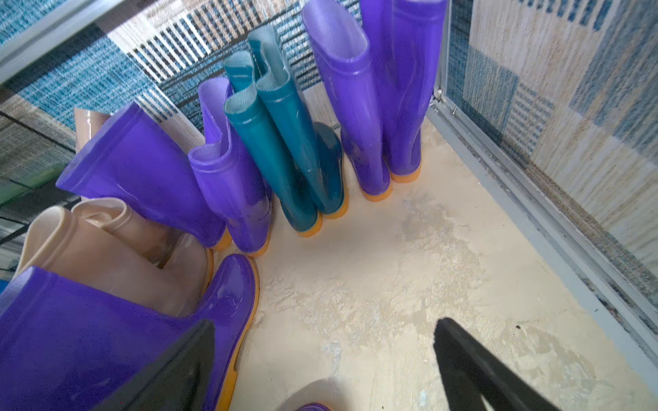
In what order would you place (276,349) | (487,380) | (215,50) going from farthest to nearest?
1. (215,50)
2. (276,349)
3. (487,380)

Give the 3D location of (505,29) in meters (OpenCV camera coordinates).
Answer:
(0.266, -0.239, 0.340)

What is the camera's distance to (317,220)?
1.439 ft

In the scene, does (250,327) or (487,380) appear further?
(250,327)

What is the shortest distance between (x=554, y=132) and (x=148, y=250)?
0.675 m

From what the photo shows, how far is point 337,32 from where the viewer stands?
239 mm

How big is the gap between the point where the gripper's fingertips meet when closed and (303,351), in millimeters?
306

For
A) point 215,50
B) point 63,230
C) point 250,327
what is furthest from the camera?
point 215,50

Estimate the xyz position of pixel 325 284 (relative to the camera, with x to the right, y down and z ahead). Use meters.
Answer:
(0.000, 0.129, 0.396)

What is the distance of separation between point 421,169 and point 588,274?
0.261 metres

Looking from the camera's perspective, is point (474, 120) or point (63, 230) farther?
point (474, 120)

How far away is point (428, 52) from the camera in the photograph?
0.243 metres

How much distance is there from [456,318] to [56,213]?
516 millimetres

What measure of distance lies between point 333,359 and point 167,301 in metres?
0.270

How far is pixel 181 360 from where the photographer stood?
74mm

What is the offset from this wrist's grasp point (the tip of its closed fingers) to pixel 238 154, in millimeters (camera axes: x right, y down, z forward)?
(-100, -103, 169)

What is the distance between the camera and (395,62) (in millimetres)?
302

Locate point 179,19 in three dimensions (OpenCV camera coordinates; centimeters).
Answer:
(-25.6, -30.2, 40.5)

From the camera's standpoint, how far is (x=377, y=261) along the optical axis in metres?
0.385

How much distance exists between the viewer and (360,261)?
1.298 ft

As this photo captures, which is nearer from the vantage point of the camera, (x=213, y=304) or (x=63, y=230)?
(x=63, y=230)

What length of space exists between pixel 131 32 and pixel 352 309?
1.894 ft

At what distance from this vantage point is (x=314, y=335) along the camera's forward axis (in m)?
0.360

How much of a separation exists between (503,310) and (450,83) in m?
0.458

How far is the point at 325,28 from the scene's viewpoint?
25.1 cm

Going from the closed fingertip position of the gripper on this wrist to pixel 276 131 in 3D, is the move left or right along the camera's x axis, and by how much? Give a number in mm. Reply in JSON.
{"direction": "left", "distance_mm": 59}

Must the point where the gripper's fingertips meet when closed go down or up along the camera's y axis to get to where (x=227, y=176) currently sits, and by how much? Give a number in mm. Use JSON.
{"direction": "up", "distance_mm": 79}
